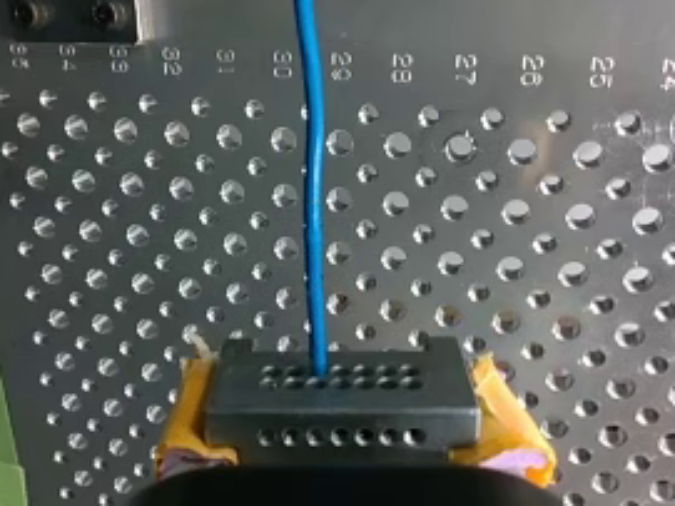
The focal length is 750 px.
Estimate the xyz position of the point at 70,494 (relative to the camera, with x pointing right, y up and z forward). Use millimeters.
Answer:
(-125, -114, 348)

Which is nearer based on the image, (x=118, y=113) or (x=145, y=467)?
(x=118, y=113)

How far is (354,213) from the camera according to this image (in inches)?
10.34

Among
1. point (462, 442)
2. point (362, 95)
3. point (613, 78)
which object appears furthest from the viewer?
point (362, 95)

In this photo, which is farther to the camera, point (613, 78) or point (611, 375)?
point (611, 375)

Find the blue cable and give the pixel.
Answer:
(312, 148)

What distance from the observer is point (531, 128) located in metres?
0.24

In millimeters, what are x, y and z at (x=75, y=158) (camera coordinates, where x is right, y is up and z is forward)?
(-98, 36, 283)

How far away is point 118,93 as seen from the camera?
269 mm

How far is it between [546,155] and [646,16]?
0.05 m

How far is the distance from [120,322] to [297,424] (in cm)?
21.7

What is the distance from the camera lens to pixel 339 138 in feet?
0.84

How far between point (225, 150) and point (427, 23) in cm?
8.2

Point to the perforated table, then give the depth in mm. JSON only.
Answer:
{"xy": [604, 270], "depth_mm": 248}

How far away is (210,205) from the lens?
0.28 meters

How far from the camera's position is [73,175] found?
11.23 inches

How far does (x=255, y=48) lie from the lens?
25.1 centimetres

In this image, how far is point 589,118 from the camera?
23.3 centimetres

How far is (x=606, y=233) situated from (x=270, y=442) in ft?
0.56
